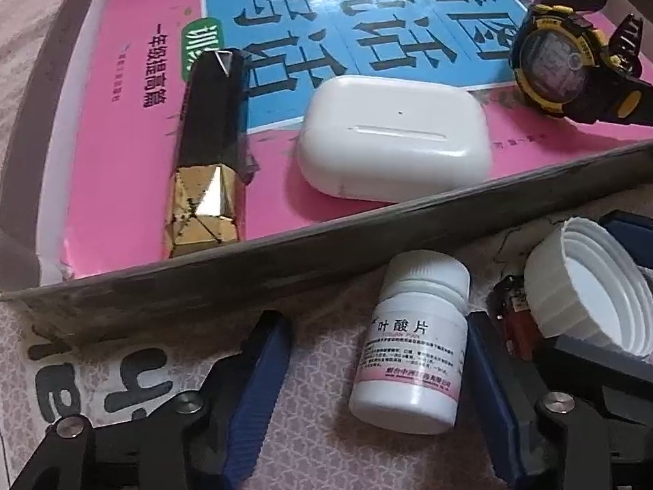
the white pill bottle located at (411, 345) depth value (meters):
0.098
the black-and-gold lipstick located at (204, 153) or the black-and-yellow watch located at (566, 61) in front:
black-and-gold lipstick
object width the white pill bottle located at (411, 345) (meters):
0.026
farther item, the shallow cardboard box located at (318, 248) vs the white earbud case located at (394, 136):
white earbud case
